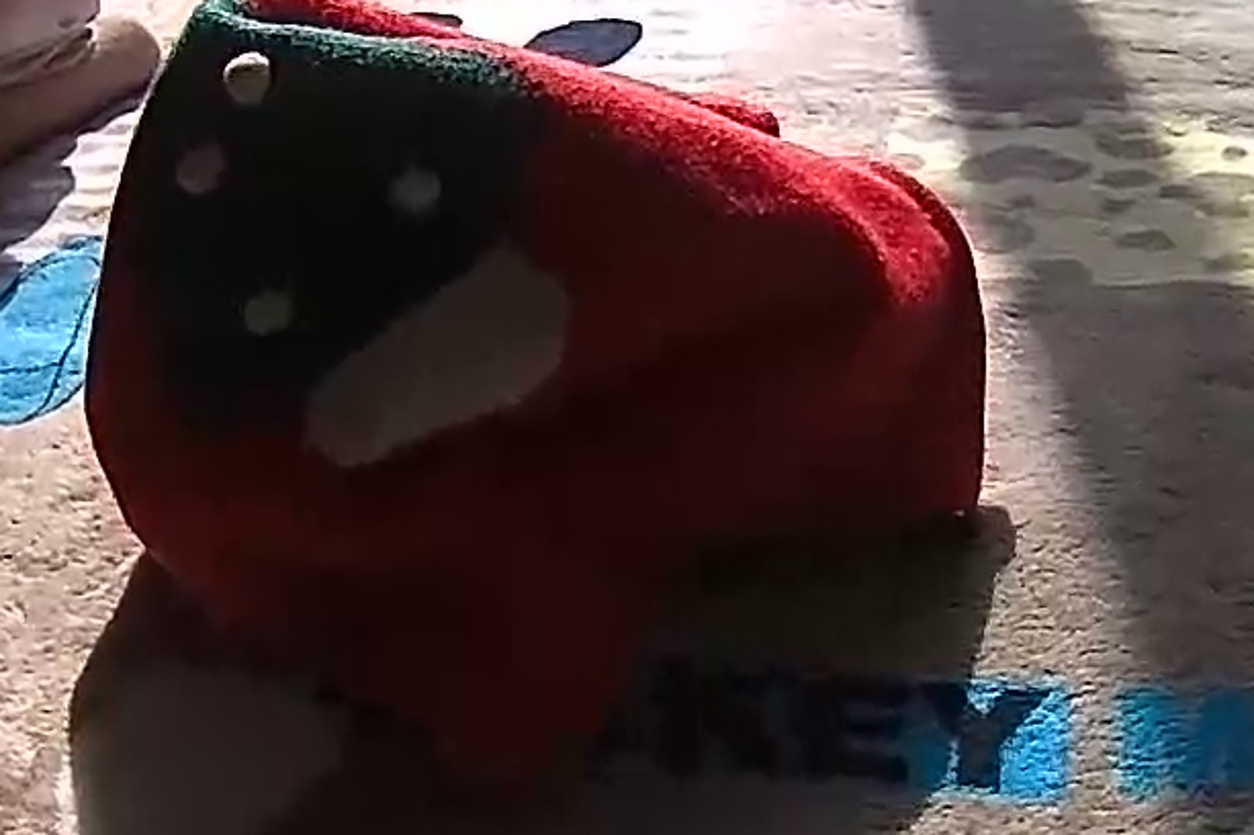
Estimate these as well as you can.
### Is the red knit garment located at (463,342)'s width under 0.3 m?
A) Yes
B) No
A)

### How far from the camera would you say the red knit garment located at (463,342) is?
A) 0.215 m
B) 0.344 m
B)

